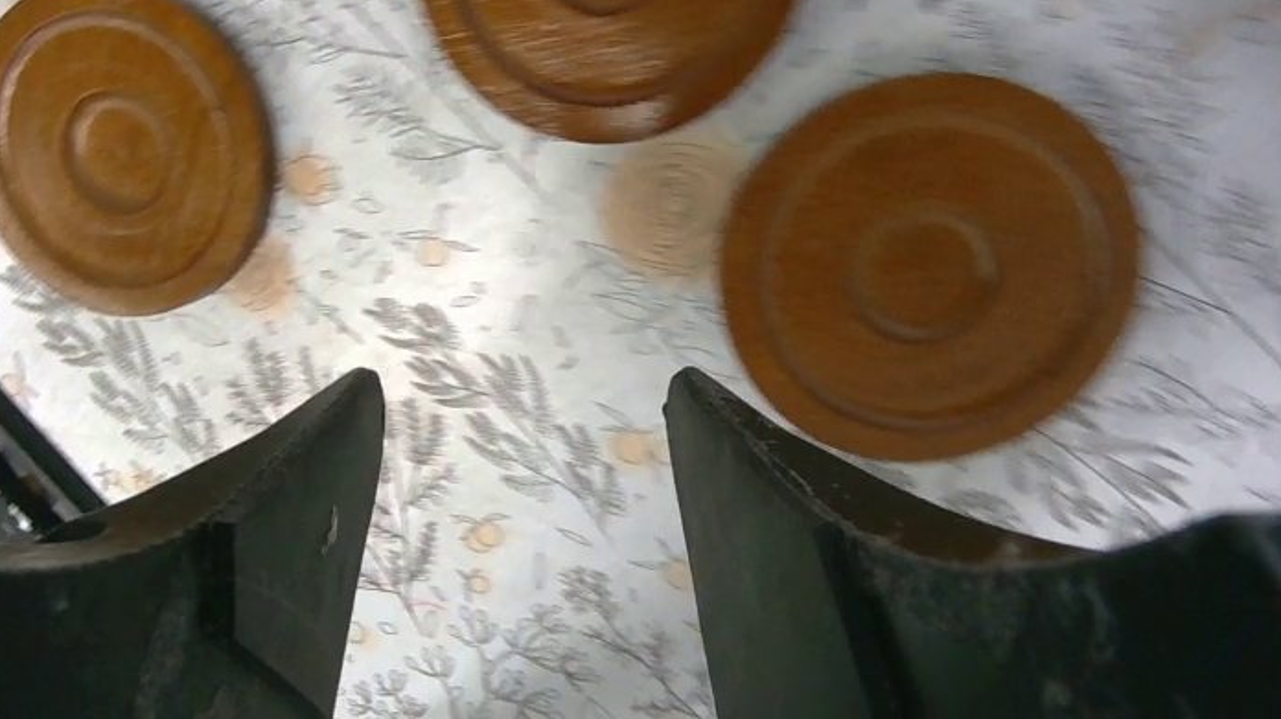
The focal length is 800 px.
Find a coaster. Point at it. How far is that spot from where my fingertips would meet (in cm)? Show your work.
Where the fingertips would meet: pixel (524, 384), depth ≈ 14.9 cm
Coaster: pixel (930, 258), depth ≈ 21.9 cm
Ahead = object depth - fingertip depth = 21.9 - 14.9 = 7.0 cm
Right of the fingertips ≈ 11.2 cm
Down from the fingertips ≈ -2.6 cm
Straight-line distance = √(ahead² + right² + down²) = √(7.0² + 11.2² + (-2.6)²) = 13.5 cm
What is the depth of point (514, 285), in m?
0.252
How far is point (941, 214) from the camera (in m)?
0.215
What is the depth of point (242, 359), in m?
0.277
